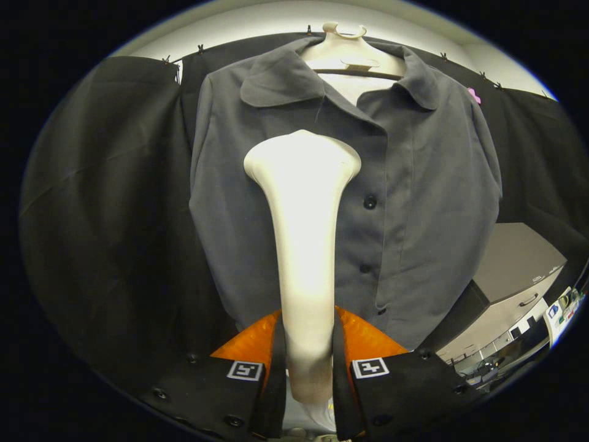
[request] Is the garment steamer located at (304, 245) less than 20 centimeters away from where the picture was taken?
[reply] yes
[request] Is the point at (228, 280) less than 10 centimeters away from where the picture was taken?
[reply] no
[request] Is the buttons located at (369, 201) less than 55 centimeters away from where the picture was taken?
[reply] yes
